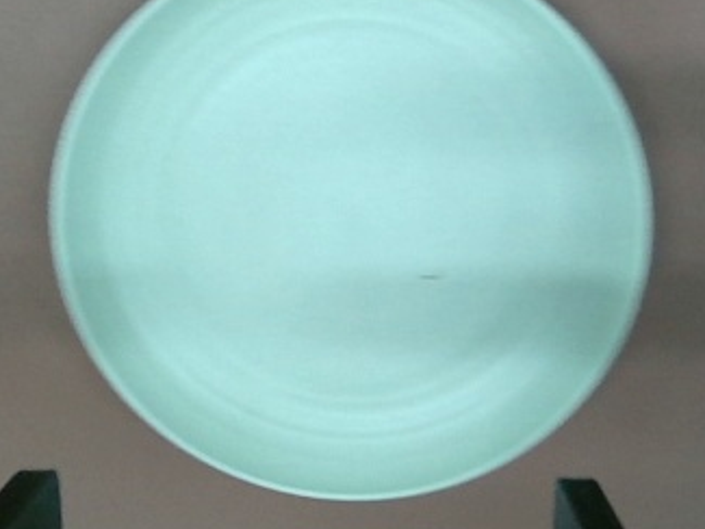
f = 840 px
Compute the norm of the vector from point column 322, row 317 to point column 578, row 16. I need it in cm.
15.8
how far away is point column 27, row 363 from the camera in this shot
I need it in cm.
37.7
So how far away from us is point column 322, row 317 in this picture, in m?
0.354
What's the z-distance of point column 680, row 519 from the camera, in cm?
38.1
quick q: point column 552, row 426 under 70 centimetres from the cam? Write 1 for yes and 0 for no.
1
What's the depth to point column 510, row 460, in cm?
37.6
